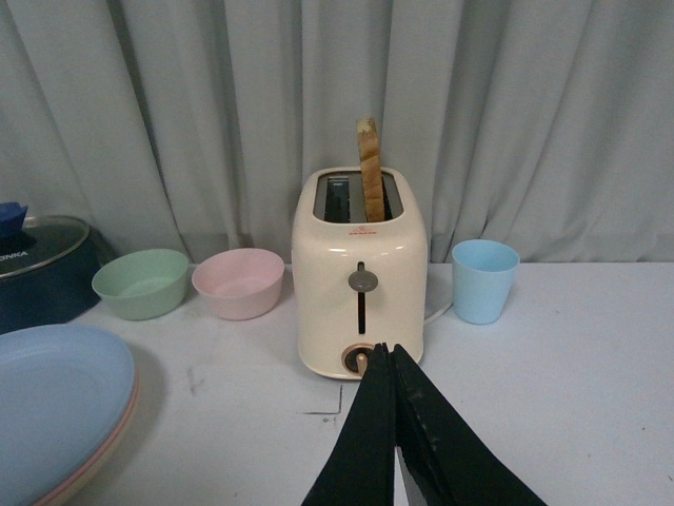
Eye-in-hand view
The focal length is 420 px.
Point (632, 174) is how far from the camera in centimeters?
53 cm.

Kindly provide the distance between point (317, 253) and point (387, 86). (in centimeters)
23 cm.

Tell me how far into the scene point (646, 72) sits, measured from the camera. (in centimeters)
47 cm.

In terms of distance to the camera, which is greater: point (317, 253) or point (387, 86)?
Point (387, 86).

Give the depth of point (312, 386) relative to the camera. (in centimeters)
43 cm.

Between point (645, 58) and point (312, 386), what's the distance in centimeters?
51 cm.

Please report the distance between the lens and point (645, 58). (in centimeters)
46 cm.

